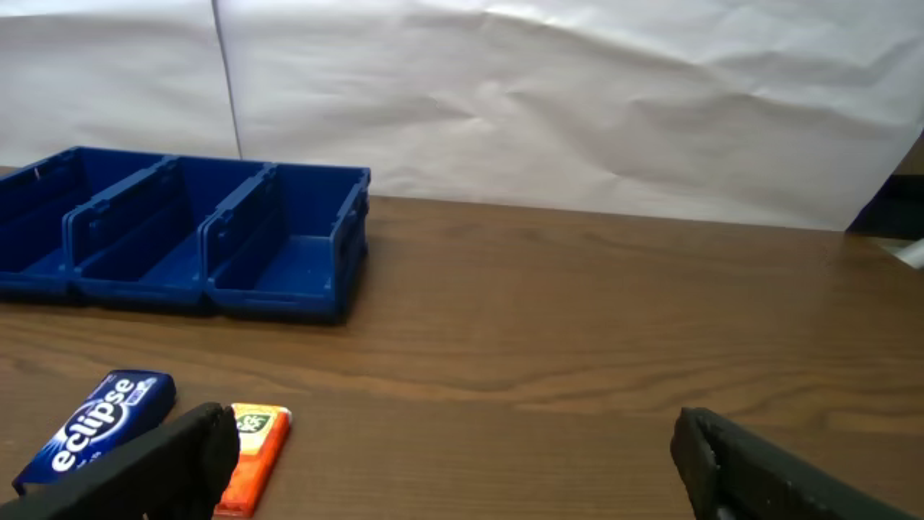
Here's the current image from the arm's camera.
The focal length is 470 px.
If you covered the left half of this photo with your hand, would most of the orange box located at (264, 419) still be visible?
no
Which side, left or right, should the arm veer to avoid clipping the blue pack located at (126, 406)?
right
